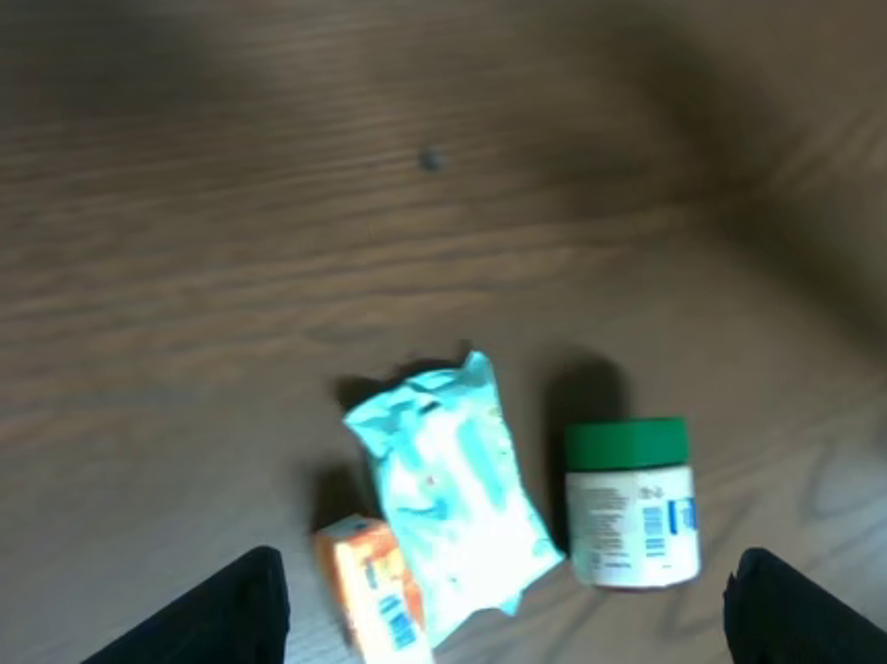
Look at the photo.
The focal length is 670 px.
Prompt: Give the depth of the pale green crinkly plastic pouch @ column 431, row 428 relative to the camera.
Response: About 0.330 m from the camera.

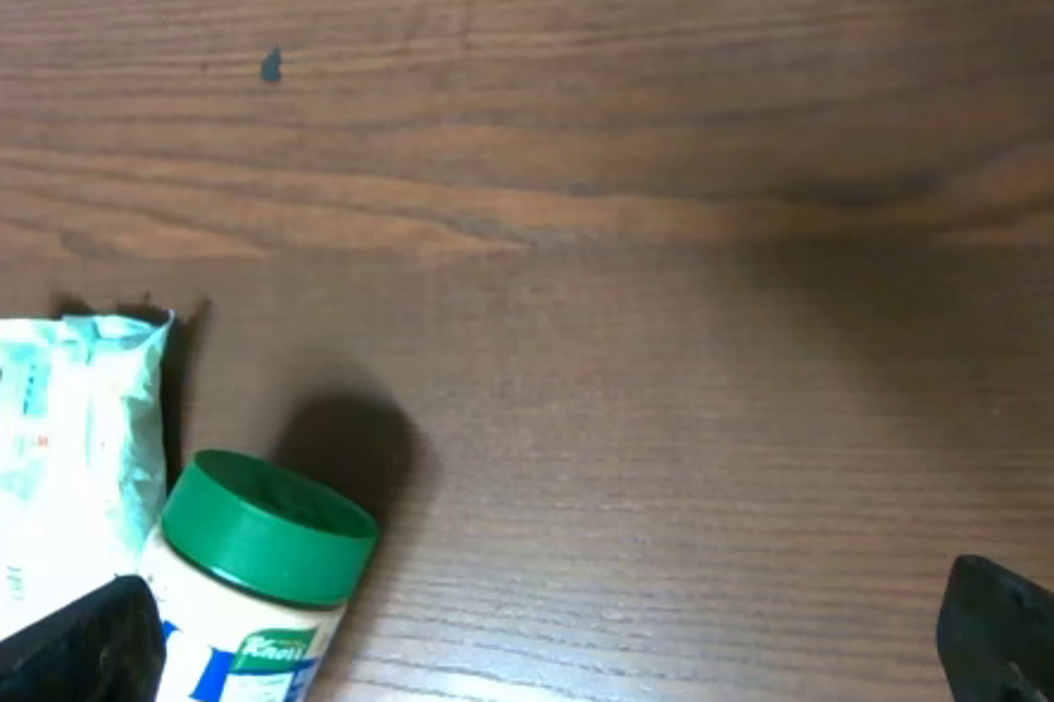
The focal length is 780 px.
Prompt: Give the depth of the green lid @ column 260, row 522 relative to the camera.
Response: About 0.225 m from the camera.

